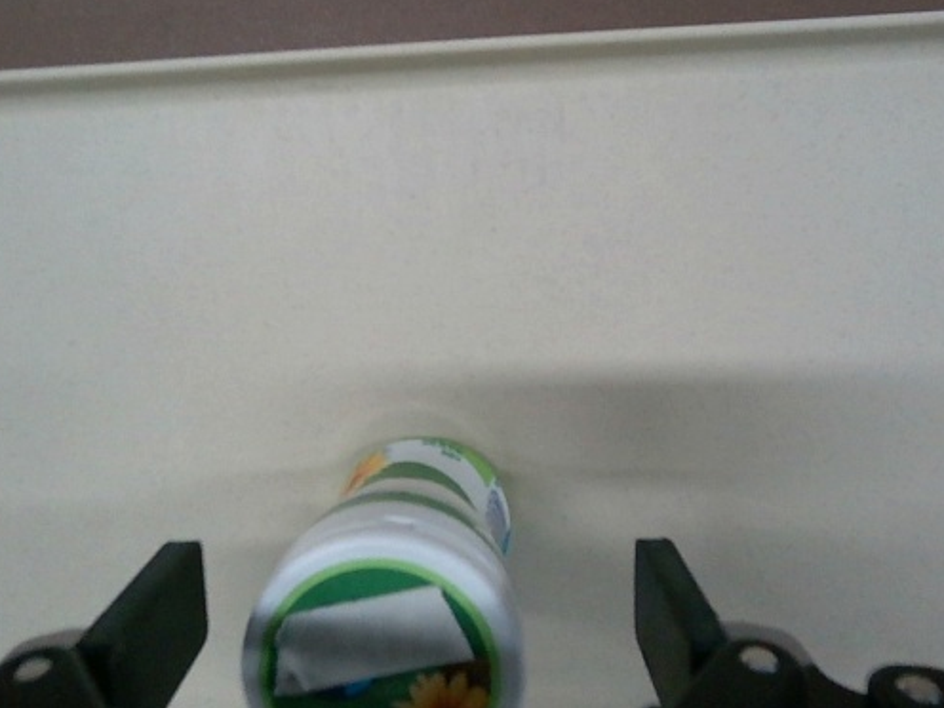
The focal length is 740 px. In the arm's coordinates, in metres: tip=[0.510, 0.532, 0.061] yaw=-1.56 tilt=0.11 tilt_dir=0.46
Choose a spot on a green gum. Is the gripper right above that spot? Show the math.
Green gum: at (387, 632)
Where the gripper would land: (423, 546)
Gap right in the image ≈ -0.003 m
Gap up in the image ≈ -0.005 m
Image right, in the arm's axes = (cos(yaw), sin(yaw)) = (cos(-1.56), sin(-1.56)) = (0.011, -1.000)
Image up, in the arm's axes = (-sin(yaw), cos(yaw)) = (1.000, 0.011)
Move = gap right × image right + gap up × image up = -0.003 × (0.011, -1.000) + (-0.005) × (1.000, 0.011) = (-0.005, 0.003) m
New position = tip + move = (0.510, 0.532) + (-0.005, 0.003) = (0.505, 0.535) m
Length of the move = √((-0.005)² + 0.003²) = 0.006 m
Lined up (within 0.02 m)? 0.006 < 0.02, so yes
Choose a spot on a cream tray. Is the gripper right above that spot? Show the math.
Cream tray: at (613, 217)
Where the gripper would land: (423, 546)
Gap right in the image ≈ 0.051 m
Gap up in the image ≈ 0.072 m
Image right, in the arm's axes = (cos(yaw), sin(yaw)) = (cos(-1.56), sin(-1.56)) = (0.011, -1.000)
Image up, in the arm's axes = (-sin(yaw), cos(yaw)) = (1.000, 0.011)
Move = gap right × image right + gap up × image up = 0.051 × (0.011, -1.000) + 0.072 × (1.000, 0.011) = (0.073, -0.050) m
New position = tip + move = (0.510, 0.532) + (0.073, -0.050) = (0.583, 0.482) m
Length of the move = √(0.073² + (-0.050)²) = 0.088 m
Lined up (within 0.02 m)? 0.088 ≥ 0.02, so no
